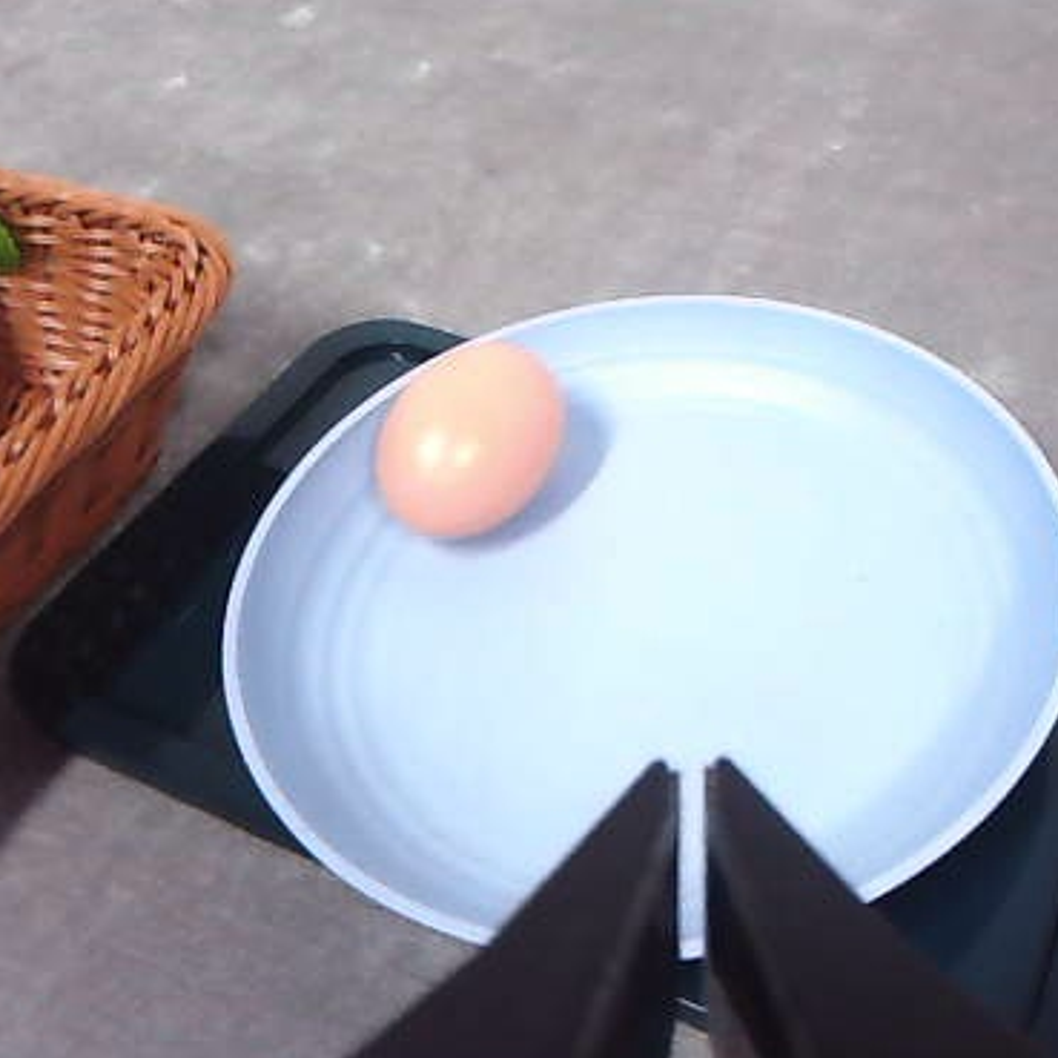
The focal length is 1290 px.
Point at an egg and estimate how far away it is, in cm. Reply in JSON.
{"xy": [468, 445], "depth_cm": 32.1}
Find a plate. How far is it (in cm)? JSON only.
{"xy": [792, 560], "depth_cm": 33.1}
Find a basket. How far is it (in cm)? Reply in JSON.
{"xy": [27, 445], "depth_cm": 29.2}
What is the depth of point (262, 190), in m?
0.479
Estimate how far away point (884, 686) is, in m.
0.302
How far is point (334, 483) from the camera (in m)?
0.333
